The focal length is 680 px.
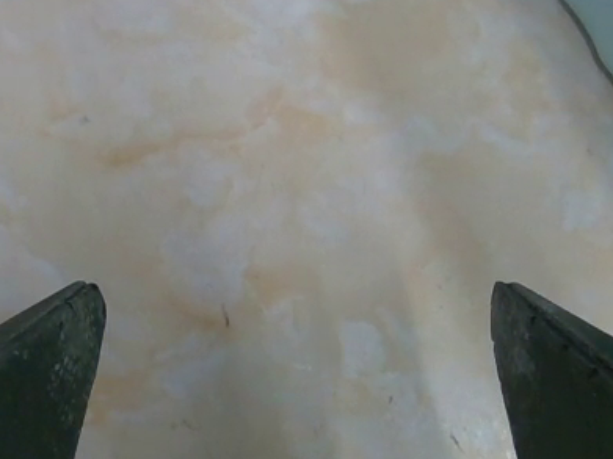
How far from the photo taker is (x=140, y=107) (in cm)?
21.5

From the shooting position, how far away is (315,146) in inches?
8.64

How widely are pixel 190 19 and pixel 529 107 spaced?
121mm

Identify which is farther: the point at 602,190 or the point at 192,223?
the point at 602,190

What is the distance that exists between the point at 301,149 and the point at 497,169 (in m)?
0.066

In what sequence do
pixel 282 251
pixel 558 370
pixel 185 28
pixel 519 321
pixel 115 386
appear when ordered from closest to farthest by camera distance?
1. pixel 558 370
2. pixel 519 321
3. pixel 115 386
4. pixel 282 251
5. pixel 185 28

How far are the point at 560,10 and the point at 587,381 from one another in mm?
195

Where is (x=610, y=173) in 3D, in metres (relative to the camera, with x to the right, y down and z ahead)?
(0.105, -0.020, 0.234)

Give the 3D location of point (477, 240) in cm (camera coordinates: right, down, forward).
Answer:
(5.4, 0.3, 21.8)

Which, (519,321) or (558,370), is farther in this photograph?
(519,321)

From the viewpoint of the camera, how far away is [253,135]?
8.56 inches

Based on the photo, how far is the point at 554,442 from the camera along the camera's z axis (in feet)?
0.376

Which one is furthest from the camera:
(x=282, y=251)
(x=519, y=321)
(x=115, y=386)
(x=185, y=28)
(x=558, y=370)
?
(x=185, y=28)

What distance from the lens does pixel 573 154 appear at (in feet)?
0.769

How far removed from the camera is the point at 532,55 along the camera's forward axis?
246 millimetres

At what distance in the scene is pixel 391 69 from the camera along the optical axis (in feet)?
0.769

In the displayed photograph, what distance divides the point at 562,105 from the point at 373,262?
9.4cm

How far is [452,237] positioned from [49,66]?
0.140m

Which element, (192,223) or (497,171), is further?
(497,171)

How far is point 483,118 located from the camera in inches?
9.19

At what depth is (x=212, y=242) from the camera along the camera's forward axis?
0.667 ft

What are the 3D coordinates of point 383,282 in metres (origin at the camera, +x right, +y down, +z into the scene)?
(0.023, 0.016, 0.208)

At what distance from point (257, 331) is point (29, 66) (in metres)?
0.112
